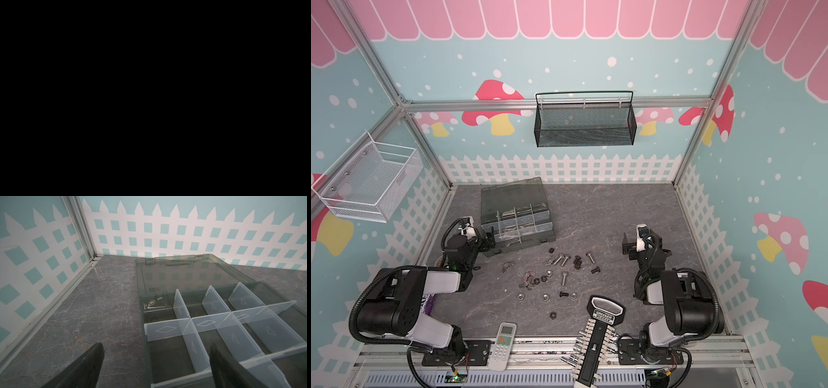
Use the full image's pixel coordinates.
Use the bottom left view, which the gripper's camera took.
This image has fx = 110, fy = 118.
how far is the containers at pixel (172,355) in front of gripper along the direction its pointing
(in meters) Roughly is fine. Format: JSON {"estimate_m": 0.05}
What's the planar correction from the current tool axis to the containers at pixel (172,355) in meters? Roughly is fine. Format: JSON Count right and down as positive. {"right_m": 0.03, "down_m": 0.09}
